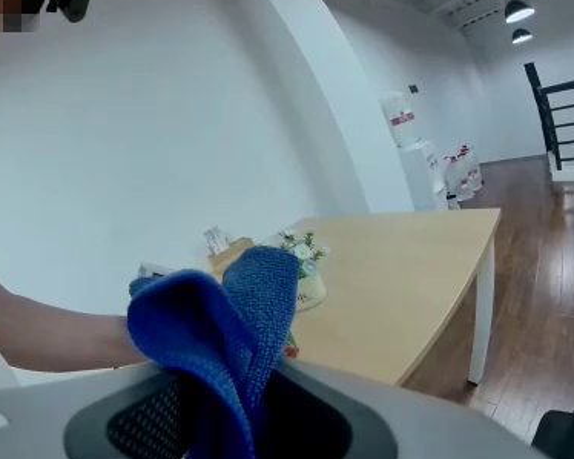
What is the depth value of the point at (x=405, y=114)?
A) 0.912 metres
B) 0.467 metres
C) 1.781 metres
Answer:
C
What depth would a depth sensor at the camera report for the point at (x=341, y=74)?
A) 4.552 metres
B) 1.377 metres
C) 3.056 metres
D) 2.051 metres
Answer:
B
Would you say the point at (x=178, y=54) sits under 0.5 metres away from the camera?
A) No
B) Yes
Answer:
A
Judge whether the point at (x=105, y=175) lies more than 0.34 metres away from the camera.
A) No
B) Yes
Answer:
B
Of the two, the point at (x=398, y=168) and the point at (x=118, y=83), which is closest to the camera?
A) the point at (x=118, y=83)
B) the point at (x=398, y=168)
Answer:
A
